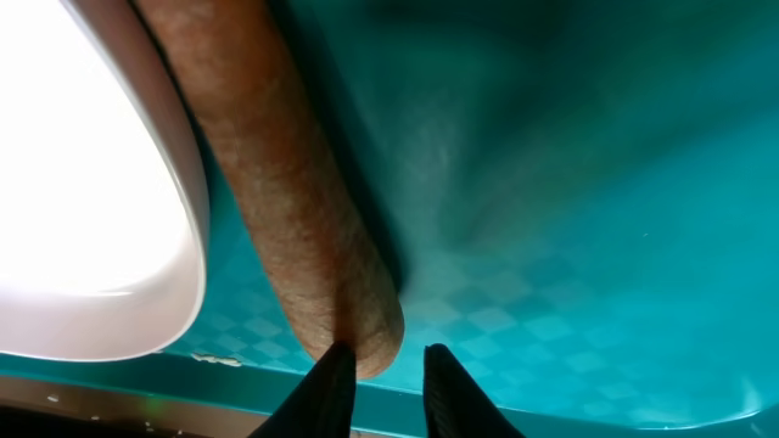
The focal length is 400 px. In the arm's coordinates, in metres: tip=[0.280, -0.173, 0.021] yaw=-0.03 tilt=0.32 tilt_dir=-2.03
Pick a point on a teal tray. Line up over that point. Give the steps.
Teal tray: at (555, 145)
Going straight down, the gripper lands at: (389, 347)
Gap right in the picture ≈ 0.030 m
Gap up in the picture ≈ 0.047 m
Picture right, in the arm's axes = (cos(yaw), sin(yaw)) = (cos(-0.03), sin(-0.03)) = (1.000, -0.030)
Picture up, in the arm's axes = (-sin(yaw), cos(yaw)) = (0.030, 1.000)
Move = gap right × picture right + gap up × picture up = 0.030 × (1.000, -0.030) + 0.047 × (0.030, 1.000) = (0.031, 0.046) m
Target = tip + move = (0.280, -0.173) + (0.031, 0.046) = (0.311, -0.127) m
Distance to move = √(0.031² + 0.046²) = 0.055 m
Already lined up (within 0.02 m)? 0.055 ≥ 0.02, so no
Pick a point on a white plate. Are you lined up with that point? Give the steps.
White plate: at (104, 195)
Going straight down, the gripper lands at: (389, 347)
Gap right in the picture ≈ -0.080 m
Gap up in the picture ≈ 0.024 m
Picture right, in the arm's axes = (cos(yaw), sin(yaw)) = (cos(-0.03), sin(-0.03)) = (1.000, -0.030)
Picture up, in the arm's axes = (-sin(yaw), cos(yaw)) = (0.030, 1.000)
Move = gap right × picture right + gap up × picture up = -0.080 × (1.000, -0.030) + 0.024 × (0.030, 1.000) = (-0.079, 0.026) m
Target = tip + move = (0.280, -0.173) + (-0.079, 0.026) = (0.201, -0.147) m
Distance to move = √((-0.079)² + 0.026²) = 0.083 m
Lined up (within 0.02 m)? 0.083 ≥ 0.02, so no
